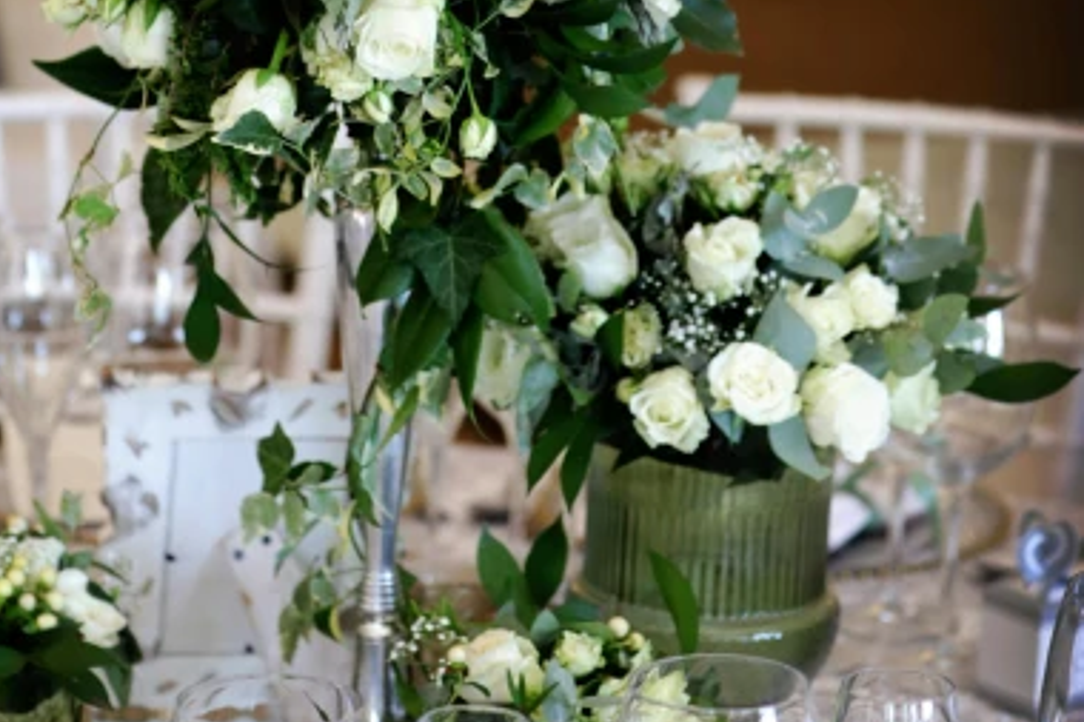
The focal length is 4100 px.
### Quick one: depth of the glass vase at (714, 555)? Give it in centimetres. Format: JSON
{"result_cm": 210.3}

